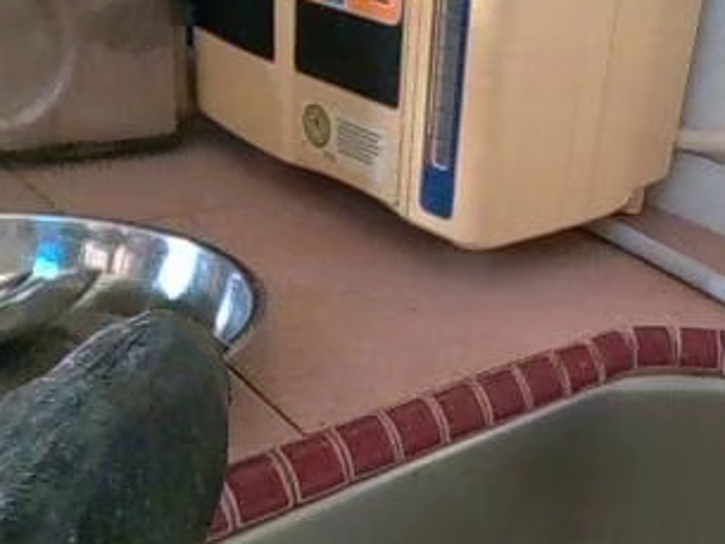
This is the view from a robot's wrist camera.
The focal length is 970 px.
**Estimate depth: the spot at pixel (578, 293). Measure in inches. Answer in JSON.**
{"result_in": 15.3}

**Give me the range from the camera to the spot at pixel (115, 184). Measure in inches. Answer in JSON.**
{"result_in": 18.5}

**Depth check: is the spot at pixel (552, 112) in front of the spot at pixel (165, 433) from the camera's point of view? Answer in JSON.**
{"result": false}

**Is the separation between the spot at pixel (467, 340) and the camera under 19 inches? Answer in JSON.**
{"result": true}

**Please report the distance between the lens and the spot at pixel (255, 165). Measure in inches. Answer in JSON.**
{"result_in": 19.8}

**I need to know if the spot at pixel (521, 41) is closer than 30 inches to the camera. Answer in JSON.**
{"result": true}

